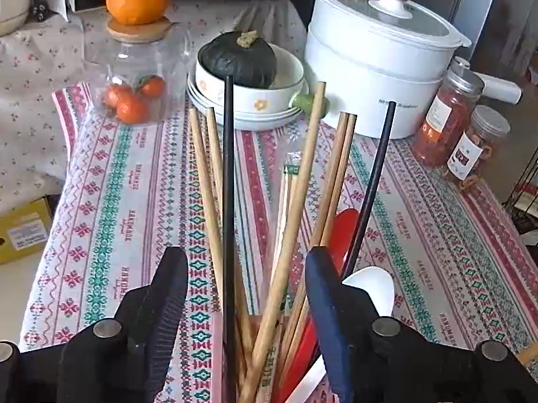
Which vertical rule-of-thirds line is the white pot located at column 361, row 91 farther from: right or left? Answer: Left.
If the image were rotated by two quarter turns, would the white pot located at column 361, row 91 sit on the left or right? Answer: Left.
